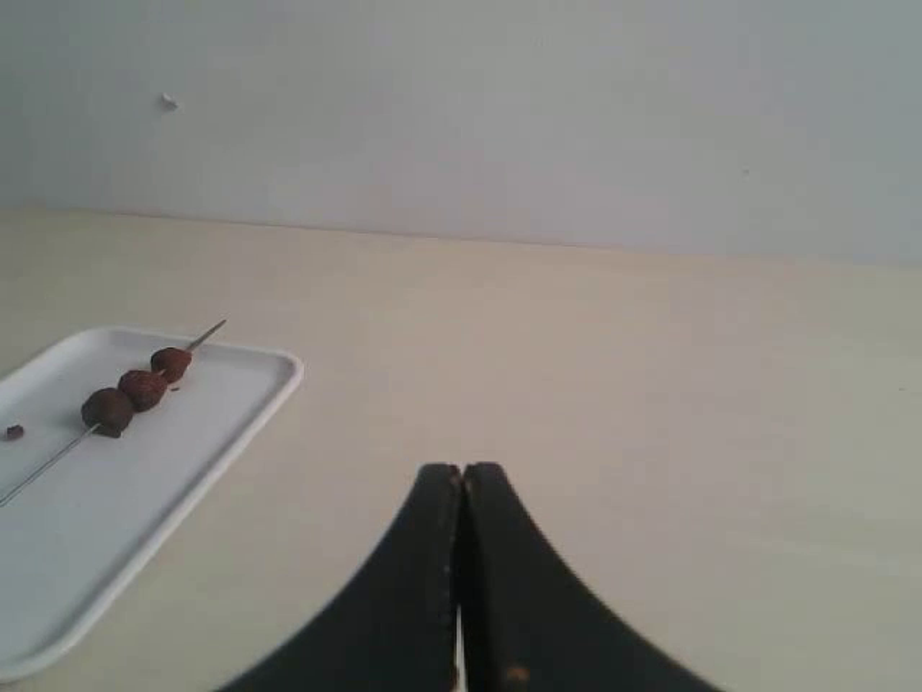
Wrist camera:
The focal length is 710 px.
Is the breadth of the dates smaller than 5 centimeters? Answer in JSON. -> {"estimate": true}
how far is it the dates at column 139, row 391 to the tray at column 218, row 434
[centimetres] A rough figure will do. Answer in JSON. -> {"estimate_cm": 6}
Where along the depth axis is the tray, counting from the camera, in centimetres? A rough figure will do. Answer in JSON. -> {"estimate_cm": 44}
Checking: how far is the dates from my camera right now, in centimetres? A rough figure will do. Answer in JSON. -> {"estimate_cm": 46}
